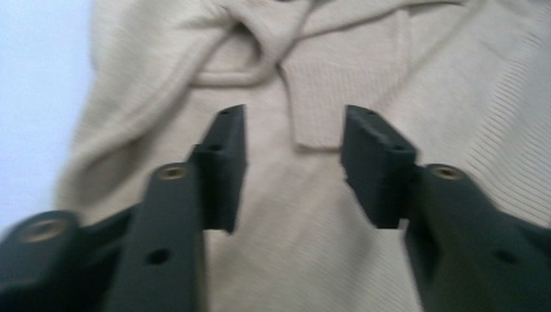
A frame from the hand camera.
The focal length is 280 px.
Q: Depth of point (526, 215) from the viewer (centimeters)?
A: 14.1 cm
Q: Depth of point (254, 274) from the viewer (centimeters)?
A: 12.0 cm
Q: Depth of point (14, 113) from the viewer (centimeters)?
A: 15.2 cm
